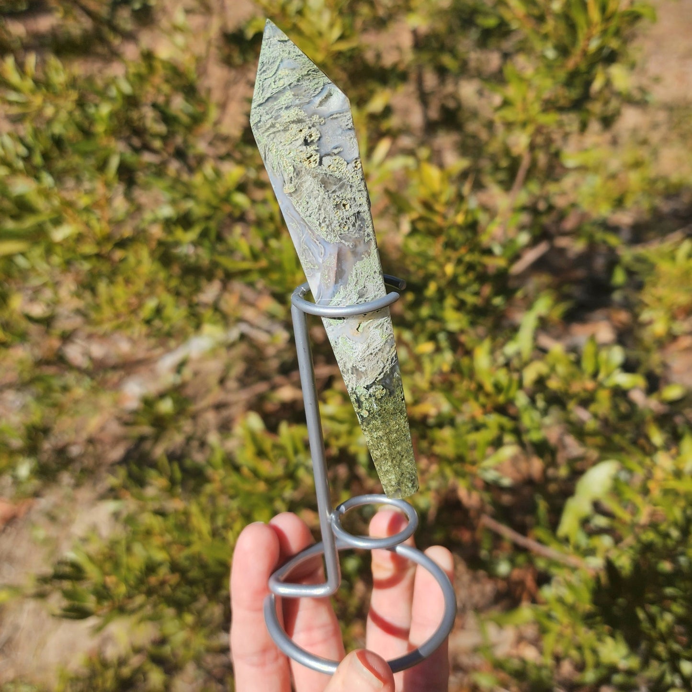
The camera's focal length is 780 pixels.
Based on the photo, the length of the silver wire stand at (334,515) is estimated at 5.2 inches.
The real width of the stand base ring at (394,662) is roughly 2.5 inches.
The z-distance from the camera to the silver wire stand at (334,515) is 10.7 inches.
